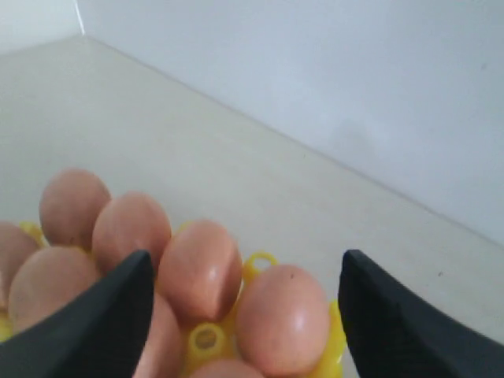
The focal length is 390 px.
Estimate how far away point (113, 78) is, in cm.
53.7
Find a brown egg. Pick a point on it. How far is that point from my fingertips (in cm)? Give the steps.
Where the fingertips would meet: at (248, 274), depth ~ 12.0 cm
Brown egg: at (282, 314), depth ~ 16.5 cm
Forward = object depth - fingertip depth = 16.5 - 12.0 = 4.5 cm
Right of the fingertips ~ 1.4 cm
Down from the fingertips ~ 2.9 cm
Total distance = sqrt(forward**2 + right**2 + down**2) = sqrt(4.5**2 + 1.4**2 + 2.9**2) = 5.5 cm
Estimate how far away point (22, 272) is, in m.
0.19
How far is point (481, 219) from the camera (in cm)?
27.6
